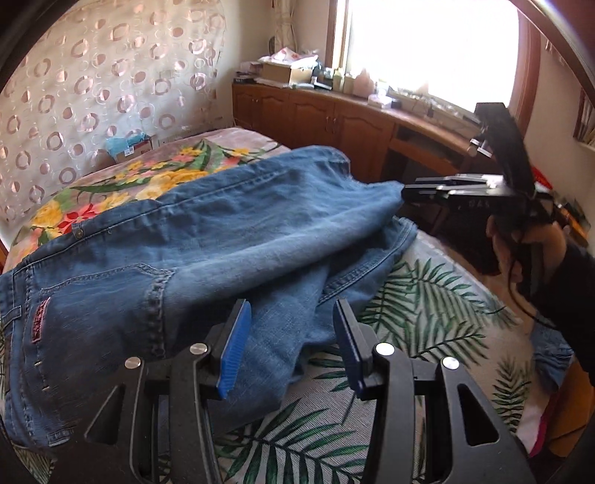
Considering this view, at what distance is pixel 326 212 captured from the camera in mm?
229

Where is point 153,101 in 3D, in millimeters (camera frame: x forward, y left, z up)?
(1214, 1034, 1118)

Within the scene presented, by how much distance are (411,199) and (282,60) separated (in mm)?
1748

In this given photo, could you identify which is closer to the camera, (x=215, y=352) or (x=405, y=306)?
(x=215, y=352)

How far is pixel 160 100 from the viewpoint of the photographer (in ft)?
4.081

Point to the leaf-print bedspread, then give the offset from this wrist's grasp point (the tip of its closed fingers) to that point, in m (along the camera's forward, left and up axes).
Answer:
(427, 298), offset (0.062, -0.133, -0.012)

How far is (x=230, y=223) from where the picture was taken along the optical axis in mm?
219

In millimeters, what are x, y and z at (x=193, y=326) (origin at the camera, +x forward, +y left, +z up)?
(110, 52, -41)

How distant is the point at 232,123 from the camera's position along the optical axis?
5.987 feet

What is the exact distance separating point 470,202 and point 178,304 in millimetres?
222

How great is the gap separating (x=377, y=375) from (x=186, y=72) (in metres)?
1.993

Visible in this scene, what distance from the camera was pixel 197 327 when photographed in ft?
0.366

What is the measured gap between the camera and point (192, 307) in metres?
0.108

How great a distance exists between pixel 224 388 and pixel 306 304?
0.079 meters

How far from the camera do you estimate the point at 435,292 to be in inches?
7.77

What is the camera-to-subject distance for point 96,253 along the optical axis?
16.8 cm

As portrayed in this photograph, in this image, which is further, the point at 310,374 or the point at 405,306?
the point at 405,306

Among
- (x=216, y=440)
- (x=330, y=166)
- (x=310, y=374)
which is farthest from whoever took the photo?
(x=330, y=166)
